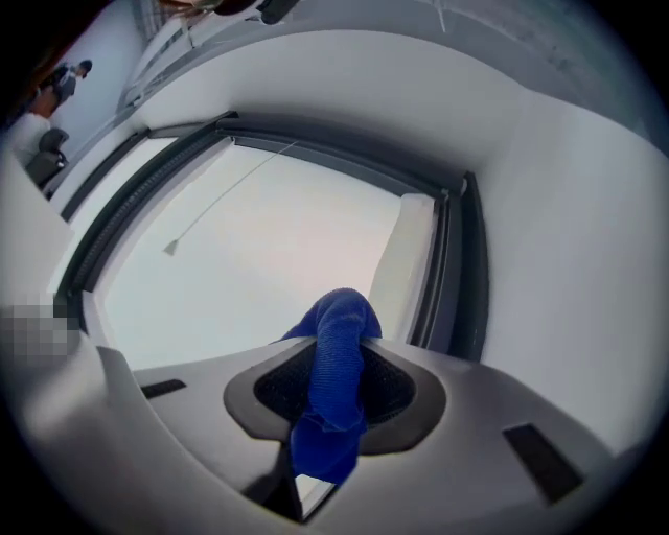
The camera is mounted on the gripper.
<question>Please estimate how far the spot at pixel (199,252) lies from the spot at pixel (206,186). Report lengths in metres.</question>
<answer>Just about 0.244 metres.</answer>
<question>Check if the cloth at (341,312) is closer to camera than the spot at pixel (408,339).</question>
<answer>Yes</answer>
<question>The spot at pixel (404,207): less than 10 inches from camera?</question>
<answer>No</answer>
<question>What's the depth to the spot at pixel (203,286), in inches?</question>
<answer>About 9.4 inches from the camera.</answer>
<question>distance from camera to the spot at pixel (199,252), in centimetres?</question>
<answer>Depth: 26.9 centimetres.</answer>
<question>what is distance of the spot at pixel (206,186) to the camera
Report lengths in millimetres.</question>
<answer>Depth: 360 millimetres.</answer>
